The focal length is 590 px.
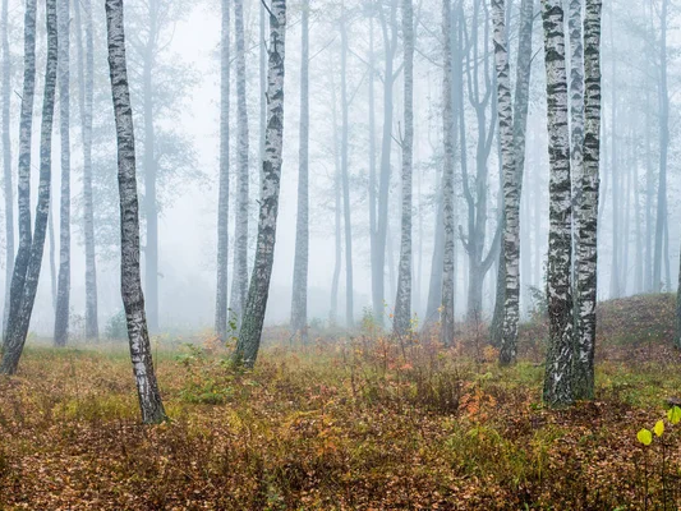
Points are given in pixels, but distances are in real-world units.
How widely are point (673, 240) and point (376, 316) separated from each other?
35.8 metres

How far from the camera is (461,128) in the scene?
77.7 ft

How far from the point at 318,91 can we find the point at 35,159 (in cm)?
4879

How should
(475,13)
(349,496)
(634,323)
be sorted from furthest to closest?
1. (475,13)
2. (634,323)
3. (349,496)

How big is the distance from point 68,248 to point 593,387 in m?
17.4

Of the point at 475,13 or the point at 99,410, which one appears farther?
the point at 475,13

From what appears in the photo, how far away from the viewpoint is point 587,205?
29.0ft

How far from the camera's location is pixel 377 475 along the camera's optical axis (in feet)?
18.9

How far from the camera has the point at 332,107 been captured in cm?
3694

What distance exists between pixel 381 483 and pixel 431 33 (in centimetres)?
2315

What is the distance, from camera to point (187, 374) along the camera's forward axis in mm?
10690

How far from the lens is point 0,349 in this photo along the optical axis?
13.5m

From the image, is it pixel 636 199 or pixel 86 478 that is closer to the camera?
pixel 86 478

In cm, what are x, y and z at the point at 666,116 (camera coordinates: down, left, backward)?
(-716, -1682, -3048)

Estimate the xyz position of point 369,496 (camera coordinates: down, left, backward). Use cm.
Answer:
(223, -27, -546)

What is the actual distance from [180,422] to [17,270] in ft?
23.8

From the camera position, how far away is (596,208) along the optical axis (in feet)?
29.1

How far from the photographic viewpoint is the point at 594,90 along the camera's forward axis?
29.2 feet

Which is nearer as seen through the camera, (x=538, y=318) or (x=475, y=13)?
(x=538, y=318)

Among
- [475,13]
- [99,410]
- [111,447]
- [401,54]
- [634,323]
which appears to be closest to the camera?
[111,447]

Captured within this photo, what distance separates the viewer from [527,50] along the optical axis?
17.2m

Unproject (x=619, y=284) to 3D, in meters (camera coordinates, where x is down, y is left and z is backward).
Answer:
(1.76, -17.00, -36.04)

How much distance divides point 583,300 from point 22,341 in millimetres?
10047
